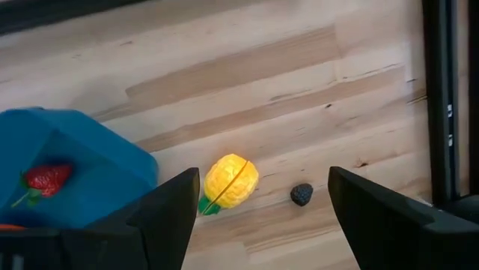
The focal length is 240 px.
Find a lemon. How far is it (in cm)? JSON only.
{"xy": [230, 180], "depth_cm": 23.2}
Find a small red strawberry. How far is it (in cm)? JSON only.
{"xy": [46, 178], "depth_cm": 22.4}
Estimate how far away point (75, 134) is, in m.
0.185
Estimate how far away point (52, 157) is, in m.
0.248
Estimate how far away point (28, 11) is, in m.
0.207
